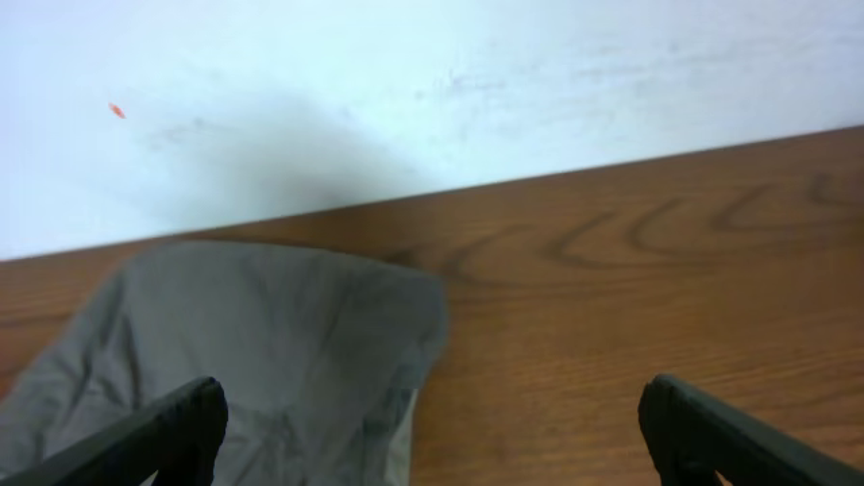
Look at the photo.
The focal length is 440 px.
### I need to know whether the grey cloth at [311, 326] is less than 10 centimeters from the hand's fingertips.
No

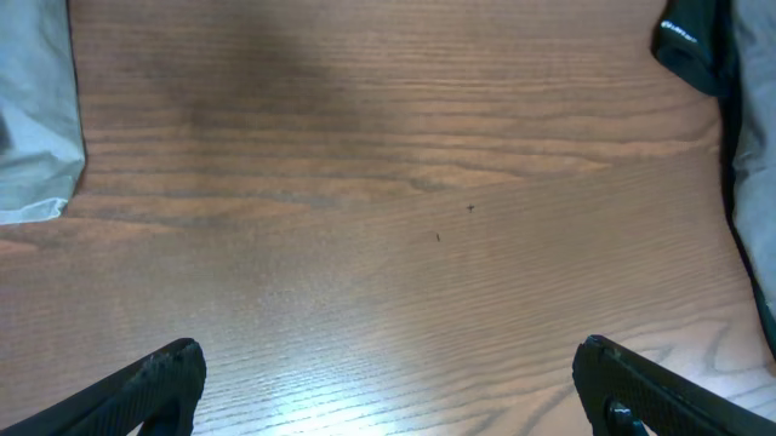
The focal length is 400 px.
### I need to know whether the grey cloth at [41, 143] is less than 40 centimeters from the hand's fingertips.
Yes

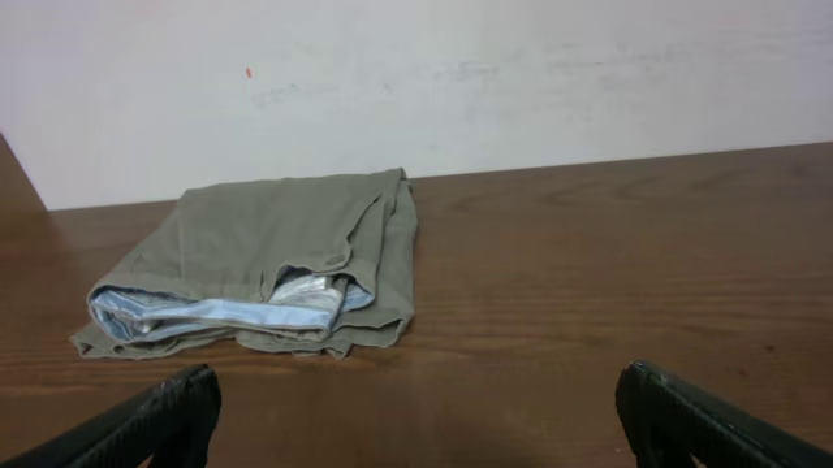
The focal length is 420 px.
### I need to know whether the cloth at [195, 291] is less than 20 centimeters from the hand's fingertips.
No

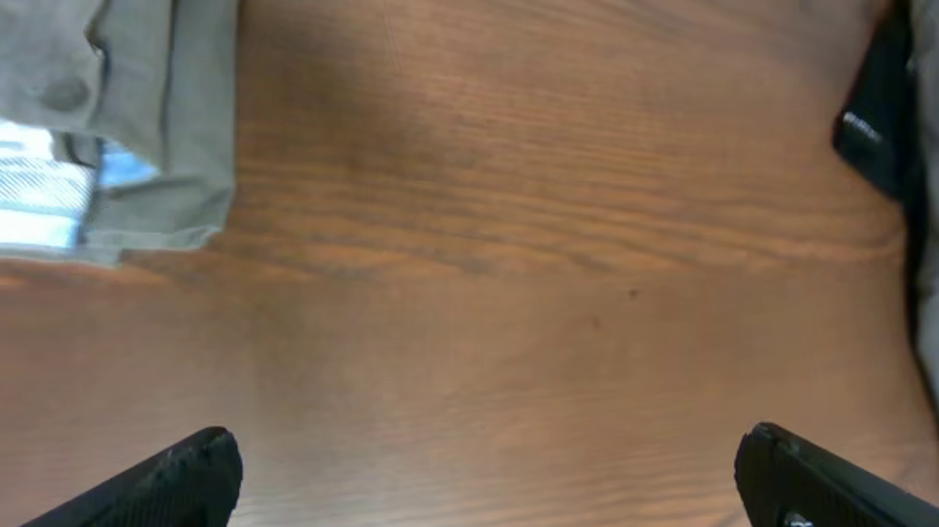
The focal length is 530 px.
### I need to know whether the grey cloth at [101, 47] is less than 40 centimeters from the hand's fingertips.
Yes

